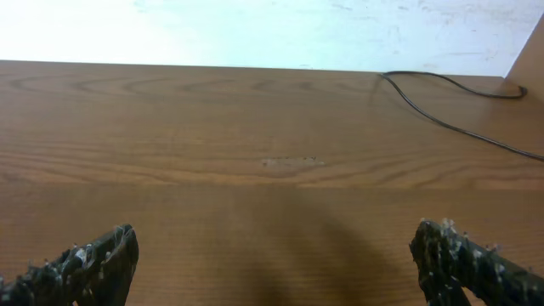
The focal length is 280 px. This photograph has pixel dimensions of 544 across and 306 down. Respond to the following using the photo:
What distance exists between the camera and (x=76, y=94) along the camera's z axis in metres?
0.48

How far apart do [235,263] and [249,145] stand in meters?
0.17

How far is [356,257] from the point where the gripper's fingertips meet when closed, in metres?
0.20

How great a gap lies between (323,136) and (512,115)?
14.27 inches

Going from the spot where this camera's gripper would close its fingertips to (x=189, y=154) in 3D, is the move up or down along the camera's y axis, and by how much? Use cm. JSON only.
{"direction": "up", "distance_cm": 3.1}

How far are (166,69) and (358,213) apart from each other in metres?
0.48

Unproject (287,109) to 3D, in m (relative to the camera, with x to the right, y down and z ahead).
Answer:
(0.031, -0.072, 0.468)

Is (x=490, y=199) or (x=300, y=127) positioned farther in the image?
(x=300, y=127)

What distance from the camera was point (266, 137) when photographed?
0.41 metres

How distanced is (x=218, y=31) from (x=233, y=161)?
322 mm

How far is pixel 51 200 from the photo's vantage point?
30.0cm

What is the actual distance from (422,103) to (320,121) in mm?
215

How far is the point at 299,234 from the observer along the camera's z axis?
0.28 meters

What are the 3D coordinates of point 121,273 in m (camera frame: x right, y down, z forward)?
(-0.046, 0.038, 0.085)

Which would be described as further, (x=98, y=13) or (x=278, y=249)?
(x=98, y=13)

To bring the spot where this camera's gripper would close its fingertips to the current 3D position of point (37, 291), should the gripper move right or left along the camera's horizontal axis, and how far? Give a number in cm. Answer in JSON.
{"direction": "left", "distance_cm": 4.8}

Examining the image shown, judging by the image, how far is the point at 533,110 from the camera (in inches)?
19.78

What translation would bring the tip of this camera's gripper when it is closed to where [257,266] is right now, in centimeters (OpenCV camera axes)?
(-1.0, 7.0, 15.7)

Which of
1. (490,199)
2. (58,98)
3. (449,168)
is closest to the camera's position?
(490,199)

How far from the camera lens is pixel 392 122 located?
44.9 centimetres

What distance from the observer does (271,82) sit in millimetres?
545

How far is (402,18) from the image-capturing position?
0.54 metres

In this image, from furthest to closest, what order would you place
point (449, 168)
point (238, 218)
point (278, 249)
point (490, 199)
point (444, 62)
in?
point (444, 62) > point (449, 168) > point (490, 199) > point (238, 218) > point (278, 249)

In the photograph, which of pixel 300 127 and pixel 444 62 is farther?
pixel 444 62

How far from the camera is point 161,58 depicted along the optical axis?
0.58 m

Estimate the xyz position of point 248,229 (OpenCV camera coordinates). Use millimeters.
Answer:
(-21, 80, 281)

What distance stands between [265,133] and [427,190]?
0.738 feet
